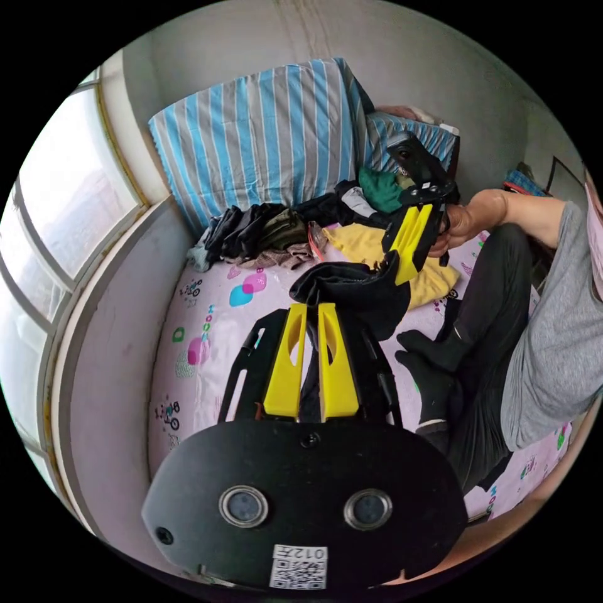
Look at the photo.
yellow fleece garment position in the image ... (370, 248)
the spot at pixel (281, 178) z distance from camera ... 109.6 centimeters
depth to the spot at pixel (220, 257) ... 123.1 centimeters
